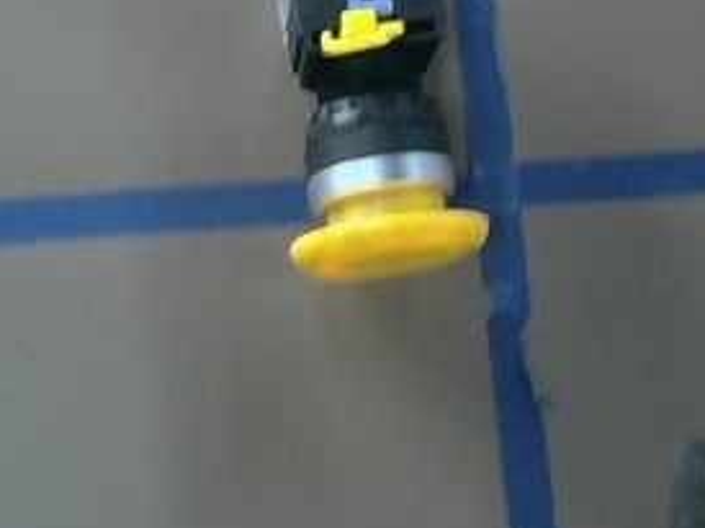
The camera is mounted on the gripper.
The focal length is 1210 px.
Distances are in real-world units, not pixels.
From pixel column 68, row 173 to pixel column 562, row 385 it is 11 cm.
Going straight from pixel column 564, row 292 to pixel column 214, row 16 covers 10 cm.
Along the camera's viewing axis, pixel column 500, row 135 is 26 cm out.
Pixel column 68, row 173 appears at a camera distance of 25 cm.
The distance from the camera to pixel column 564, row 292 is 26 cm.
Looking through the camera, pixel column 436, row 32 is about 23 cm away.
